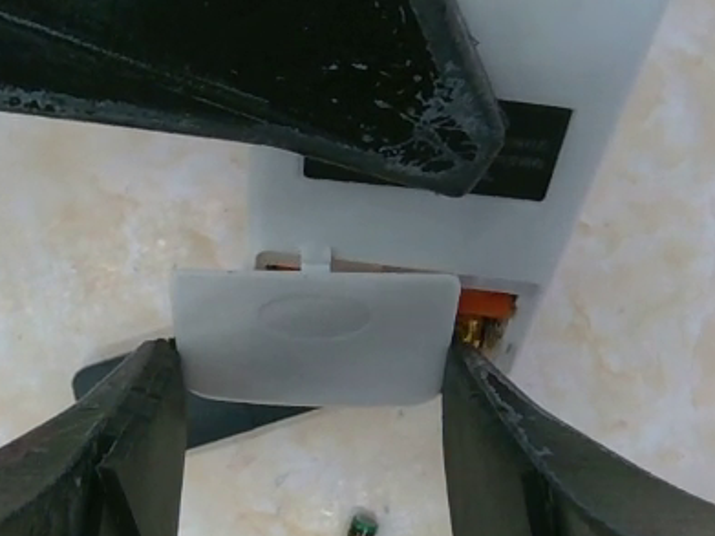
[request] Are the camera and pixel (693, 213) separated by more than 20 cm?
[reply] Yep.
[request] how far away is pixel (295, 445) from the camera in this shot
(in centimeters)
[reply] I'd say 28.8 cm.
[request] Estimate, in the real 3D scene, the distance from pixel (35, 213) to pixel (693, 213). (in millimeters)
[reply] 239 mm or so.
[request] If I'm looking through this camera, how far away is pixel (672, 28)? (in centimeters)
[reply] Close to 29.0 cm.
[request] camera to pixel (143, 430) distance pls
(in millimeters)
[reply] Estimated at 101 mm.
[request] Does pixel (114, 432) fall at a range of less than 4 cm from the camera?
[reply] Nope.
